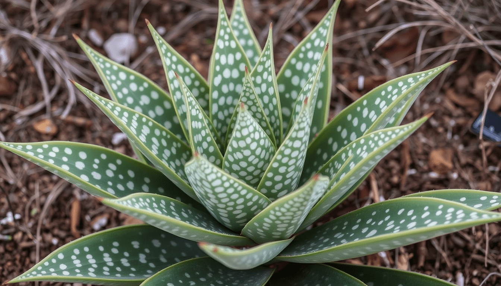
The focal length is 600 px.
[INFO] the pale green leaf at (x=175, y=218) distance to camera: 0.380 metres
[INFO] estimated width of the white rock at (x=120, y=46): 0.032 metres
[INFO] the white rock at (x=120, y=46) z distance from camera: 0.659 metres
